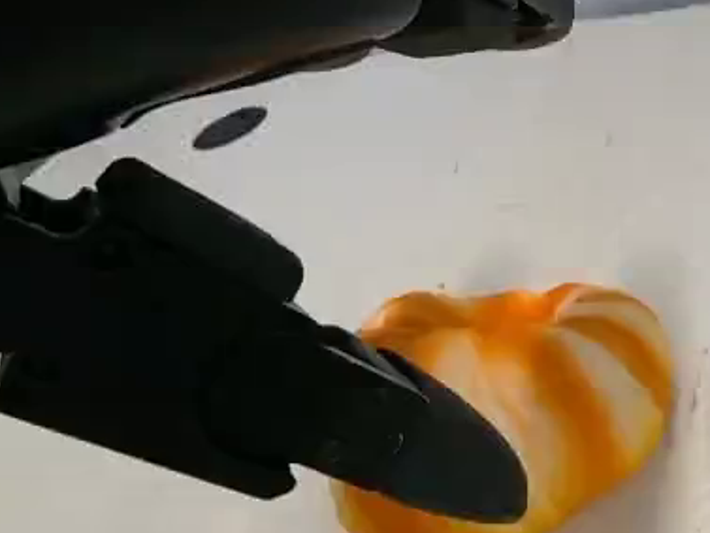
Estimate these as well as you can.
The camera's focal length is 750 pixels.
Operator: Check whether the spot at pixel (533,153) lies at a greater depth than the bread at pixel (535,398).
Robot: Yes.
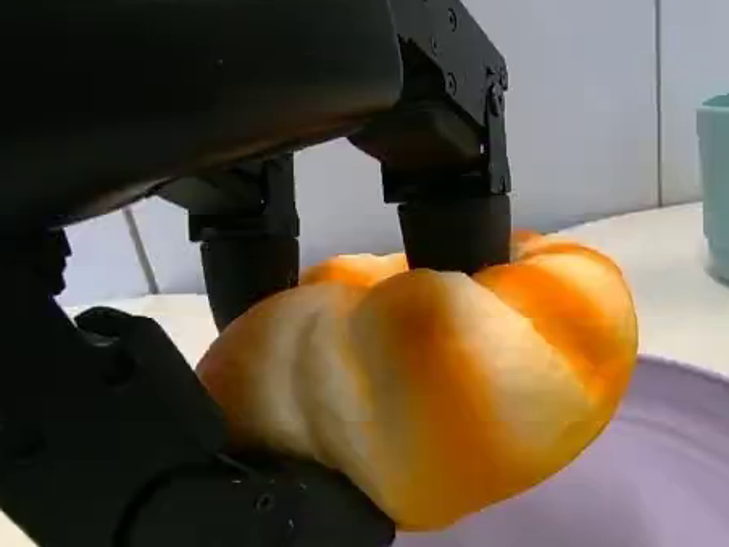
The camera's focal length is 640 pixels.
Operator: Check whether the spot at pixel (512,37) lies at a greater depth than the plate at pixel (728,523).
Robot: Yes.
